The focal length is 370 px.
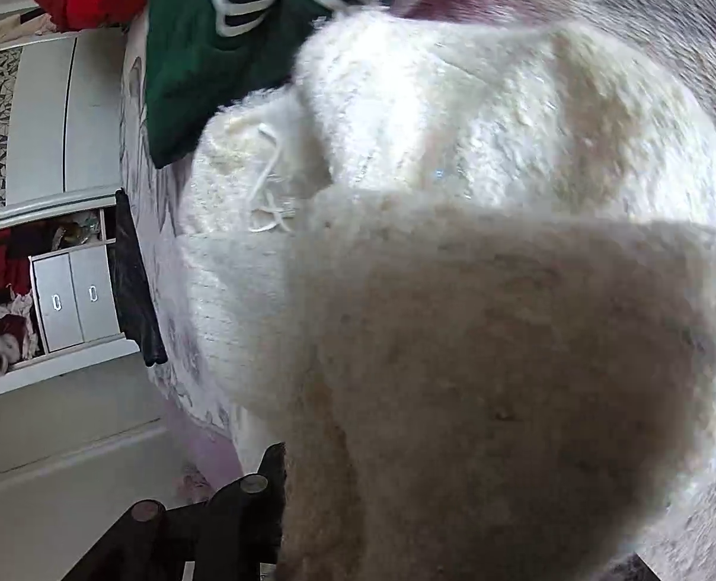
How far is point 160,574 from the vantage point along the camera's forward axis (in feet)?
0.159

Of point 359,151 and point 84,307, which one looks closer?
point 359,151

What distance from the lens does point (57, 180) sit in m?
0.999

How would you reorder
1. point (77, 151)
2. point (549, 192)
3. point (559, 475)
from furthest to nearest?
1. point (77, 151)
2. point (549, 192)
3. point (559, 475)

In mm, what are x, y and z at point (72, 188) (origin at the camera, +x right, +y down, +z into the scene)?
(-1093, -420, 1048)

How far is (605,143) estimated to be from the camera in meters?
0.070

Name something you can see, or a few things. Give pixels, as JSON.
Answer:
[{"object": "lifted white fabric", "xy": [480, 403]}]

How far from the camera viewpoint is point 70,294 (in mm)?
1190

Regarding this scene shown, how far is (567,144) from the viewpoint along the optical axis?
0.076 metres

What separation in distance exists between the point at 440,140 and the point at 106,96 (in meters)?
1.599

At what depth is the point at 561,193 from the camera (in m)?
0.077

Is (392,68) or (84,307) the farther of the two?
(84,307)

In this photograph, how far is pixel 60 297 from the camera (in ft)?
3.796

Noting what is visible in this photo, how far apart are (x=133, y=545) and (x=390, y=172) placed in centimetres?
10.9

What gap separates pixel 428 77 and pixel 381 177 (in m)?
0.036

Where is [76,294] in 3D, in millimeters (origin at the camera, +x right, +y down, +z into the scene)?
(-1185, -12, 1209)

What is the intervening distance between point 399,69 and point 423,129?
2.4 centimetres

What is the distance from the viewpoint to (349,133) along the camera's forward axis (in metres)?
0.098
